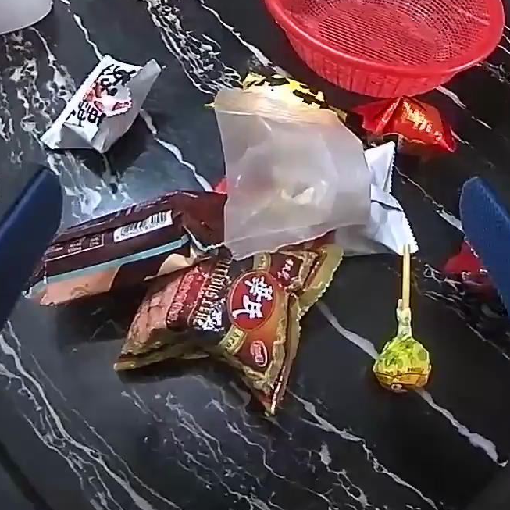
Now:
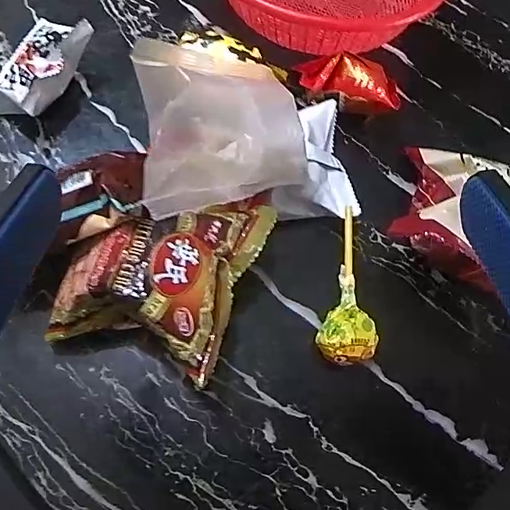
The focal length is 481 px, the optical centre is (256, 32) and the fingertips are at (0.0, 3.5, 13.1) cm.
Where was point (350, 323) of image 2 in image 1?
[407, 353]
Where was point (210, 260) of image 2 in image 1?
[282, 296]
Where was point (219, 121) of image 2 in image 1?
[296, 167]
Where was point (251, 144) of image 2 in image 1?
[325, 189]
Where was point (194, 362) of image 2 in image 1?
[267, 391]
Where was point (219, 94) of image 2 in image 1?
[295, 141]
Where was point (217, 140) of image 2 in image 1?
[294, 185]
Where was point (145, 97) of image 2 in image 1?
[224, 143]
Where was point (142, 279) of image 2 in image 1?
[221, 315]
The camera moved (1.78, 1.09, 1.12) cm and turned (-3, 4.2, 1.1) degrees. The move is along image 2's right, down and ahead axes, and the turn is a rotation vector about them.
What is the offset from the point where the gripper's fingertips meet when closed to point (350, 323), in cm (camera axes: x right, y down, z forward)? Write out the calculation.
In image 1: (407, 353)
Lens distortion: too large to triangulate
Estimated depth ≈ 17.4 cm
Right of the camera ≈ 4.0 cm
Down from the camera ≈ 12.3 cm
Offset = (right, down, depth) - fingertips = (4.0, 12.3, 17.4) - (0.0, 3.5, 13.1) = (4.0, 8.8, 4.3) cm
If I closed now, would that point be between the fingertips? no
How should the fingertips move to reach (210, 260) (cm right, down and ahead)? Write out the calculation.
In image 1: (282, 296)
Lens distortion: too large to triangulate
Estimated depth ≈ 17.3 cm
Right of the camera ≈ -1.8 cm
Down from the camera ≈ 9.0 cm
Offset = (right, down, depth) - fingertips = (-1.8, 9.0, 17.3) - (0.0, 3.5, 13.1) = (-1.8, 5.5, 4.2) cm
If I closed now, would that point be between the fingertips? no
